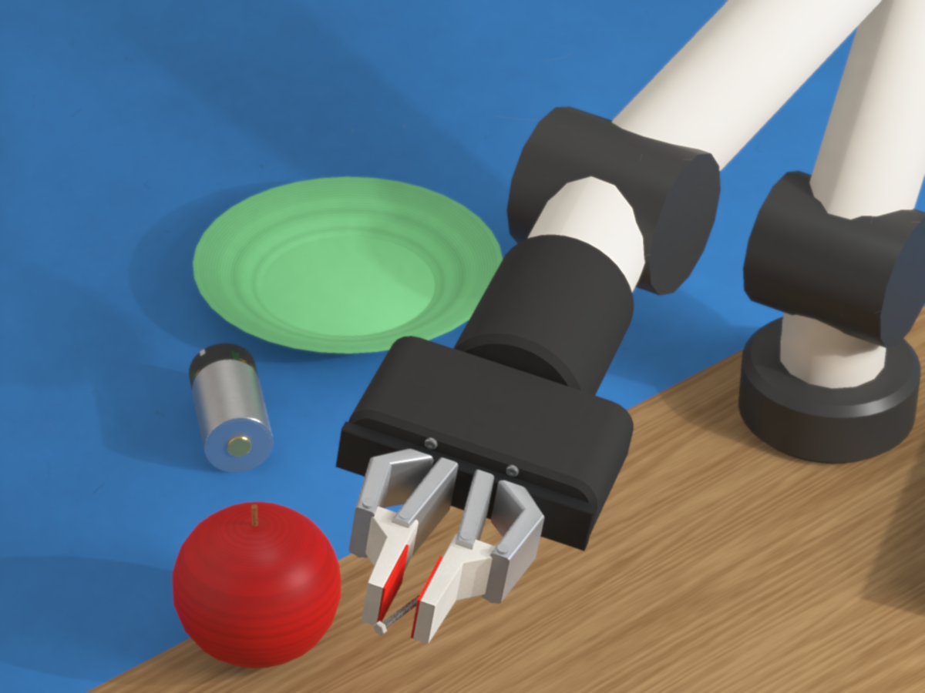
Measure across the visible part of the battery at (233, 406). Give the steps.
Actual size ≈ 3.2 cm
Endpoints: (197, 415), (262, 400)
Size in pixels = √((262 − 197)² + (415 − 400)²) = 67 px
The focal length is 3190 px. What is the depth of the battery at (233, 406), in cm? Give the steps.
Depth = focal length × actual size / size in pixels = 3190 × 3.2 / 67 = 152.4 cm
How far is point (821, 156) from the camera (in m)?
1.498
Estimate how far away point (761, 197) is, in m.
1.721
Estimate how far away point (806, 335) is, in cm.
151.4
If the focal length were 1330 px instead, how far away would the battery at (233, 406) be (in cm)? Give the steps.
Depth = focal length × actual size / size in pixels = 1330 × 3.2 / 67 = 63.5 cm
